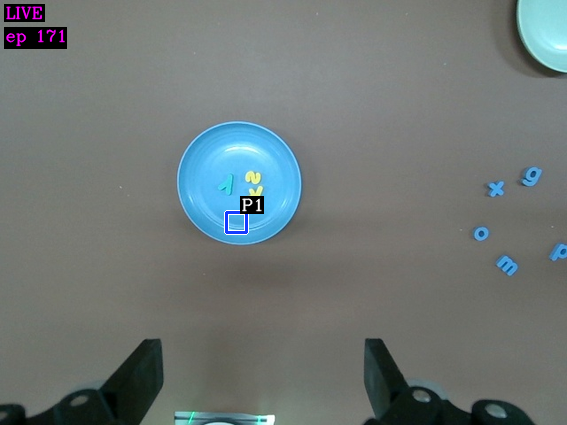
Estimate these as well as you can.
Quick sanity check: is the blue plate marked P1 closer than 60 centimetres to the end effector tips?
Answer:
Yes
